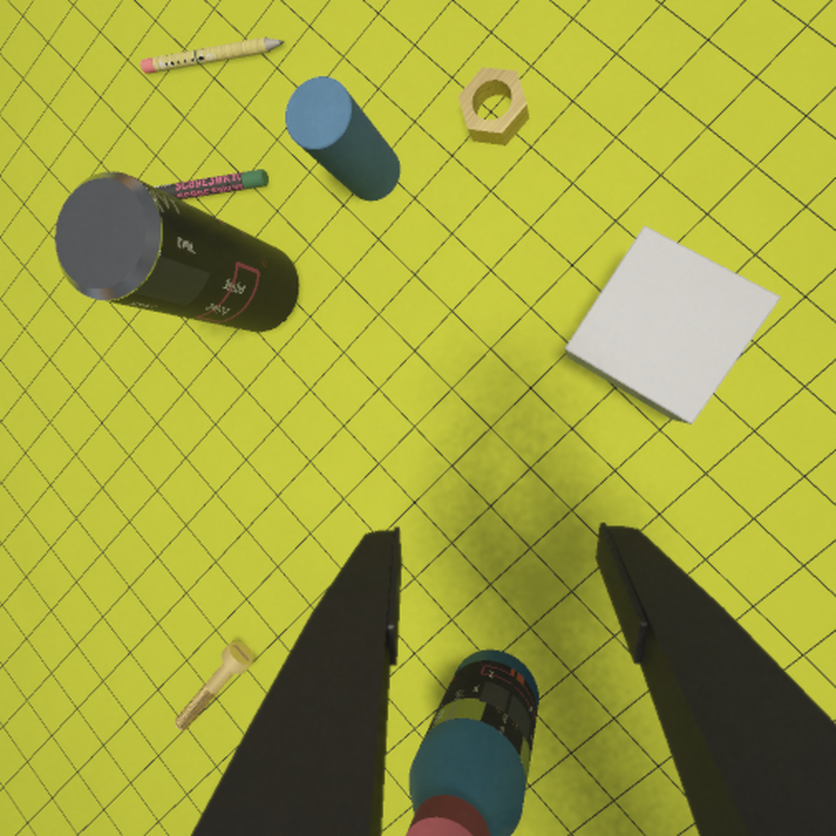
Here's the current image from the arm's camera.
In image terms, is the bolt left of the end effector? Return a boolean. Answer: True
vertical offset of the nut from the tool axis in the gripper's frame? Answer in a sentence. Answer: The nut is 67 mm up.
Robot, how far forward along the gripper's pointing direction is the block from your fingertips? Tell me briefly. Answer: About 170 mm.
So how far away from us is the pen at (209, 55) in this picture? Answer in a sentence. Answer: The depth is 382 mm.
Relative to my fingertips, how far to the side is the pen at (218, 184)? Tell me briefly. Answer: 138 mm left, roughly.
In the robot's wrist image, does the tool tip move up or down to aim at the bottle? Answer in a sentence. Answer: The gripper should go down.
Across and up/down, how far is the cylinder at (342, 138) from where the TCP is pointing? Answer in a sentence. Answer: Adjust 50 mm left and 47 mm up.
